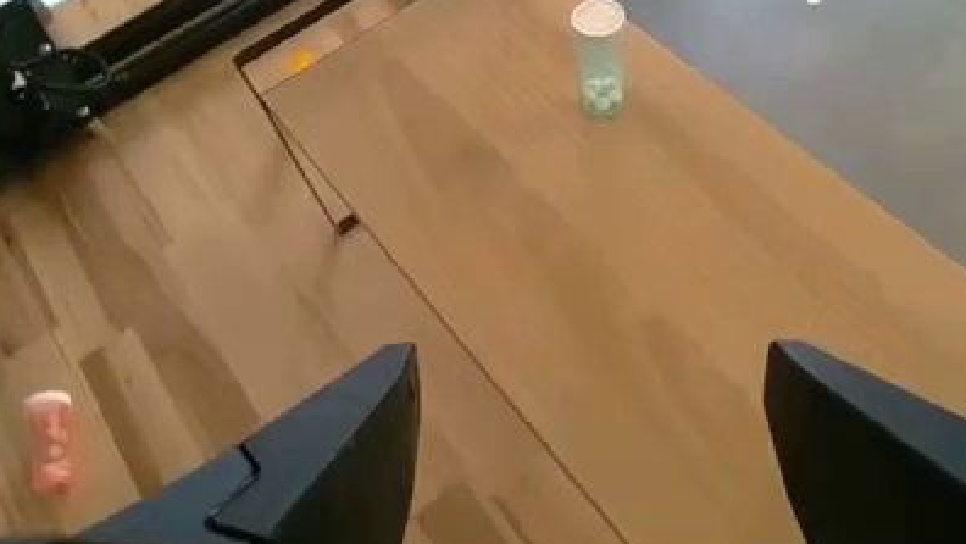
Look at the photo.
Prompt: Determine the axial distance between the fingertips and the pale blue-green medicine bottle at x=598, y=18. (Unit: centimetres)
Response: 30.8 centimeters.

